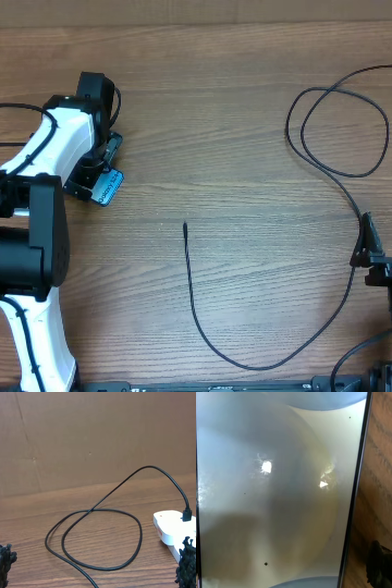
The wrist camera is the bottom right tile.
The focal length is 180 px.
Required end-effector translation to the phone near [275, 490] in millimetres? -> 4 mm left, 34 mm up, 7 mm forward
